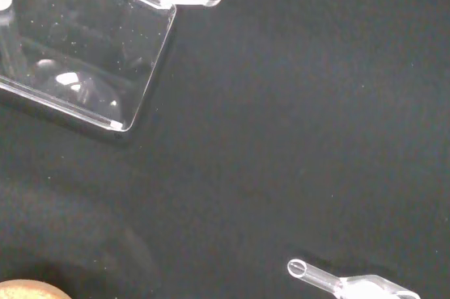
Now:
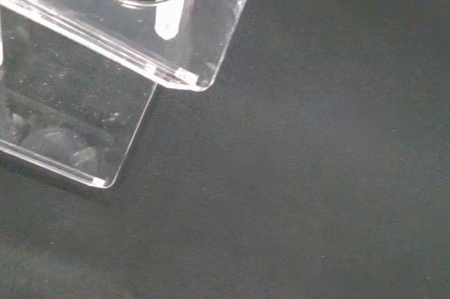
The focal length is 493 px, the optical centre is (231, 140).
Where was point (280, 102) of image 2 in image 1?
[305, 42]
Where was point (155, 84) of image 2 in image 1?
[172, 24]
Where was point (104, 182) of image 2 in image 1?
[121, 125]
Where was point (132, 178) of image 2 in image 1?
[150, 122]
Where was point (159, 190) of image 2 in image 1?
[178, 134]
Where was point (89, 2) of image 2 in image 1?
out of view
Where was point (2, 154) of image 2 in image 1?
[17, 97]
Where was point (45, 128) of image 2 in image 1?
[59, 71]
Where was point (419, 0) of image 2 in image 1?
out of view
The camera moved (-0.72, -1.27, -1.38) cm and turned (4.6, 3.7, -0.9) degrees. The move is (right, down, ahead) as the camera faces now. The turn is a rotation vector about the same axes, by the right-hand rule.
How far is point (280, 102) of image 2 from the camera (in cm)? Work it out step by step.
In image 1: (305, 42)
Lens distortion: small
With the camera's turn undone = (305, 42) rotated by (-4.6, -3.7, 0.9) degrees = (273, 84)
Shift in y = 84 − 102 = -18 px
Pixels from centre = 84 − 140 = -56 px
Depth = (focal length × move down − pixels from centre × move ahead) / shift = (493 × (-1.27) − (-56) × (-1.38)) / (-18) = (-626.11 − 77.28) / (-18) = -703.39 / (-18) = 39.1 cm
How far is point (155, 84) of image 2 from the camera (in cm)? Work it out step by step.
In image 1: (172, 24)
Lens distortion: small
With the camera's turn undone = (172, 24) rotated by (-4.6, -3.7, 0.9) degrees = (142, 63)
Shift in y = 63 − 84 = -21 px
Pixels from centre = 63 − 140 = -77 px
Depth = (focal length × move down − pixels from centre × move ahead) / shift = (493 × (-1.27) − (-77) × (-1.38)) / (-21) = (-626.11 − 106.26) / (-21) = -732.37 / (-21) = 34.9 cm
